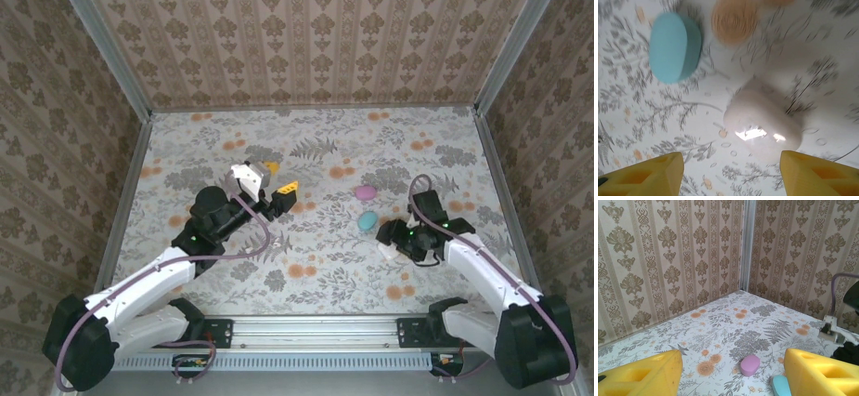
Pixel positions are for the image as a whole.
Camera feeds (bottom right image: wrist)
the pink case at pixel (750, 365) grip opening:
60 mm
